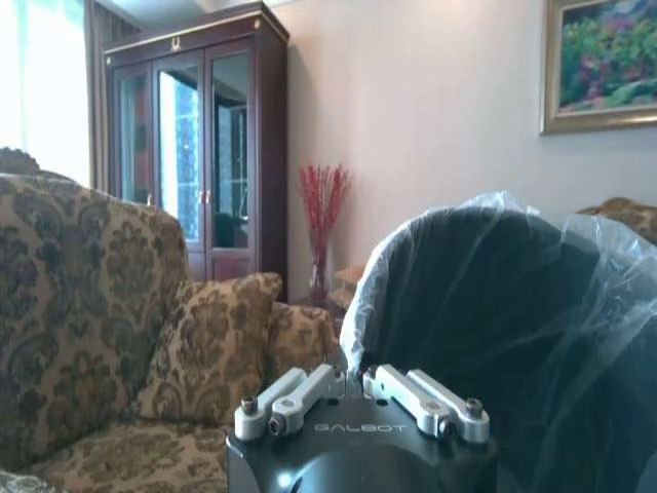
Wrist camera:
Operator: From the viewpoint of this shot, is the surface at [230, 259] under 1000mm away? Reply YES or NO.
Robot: NO.
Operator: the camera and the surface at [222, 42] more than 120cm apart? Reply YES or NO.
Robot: YES.
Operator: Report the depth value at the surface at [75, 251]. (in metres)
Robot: 0.987m.
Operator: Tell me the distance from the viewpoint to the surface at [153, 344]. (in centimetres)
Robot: 115.4cm.
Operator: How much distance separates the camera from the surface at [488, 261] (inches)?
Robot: 10.0in.
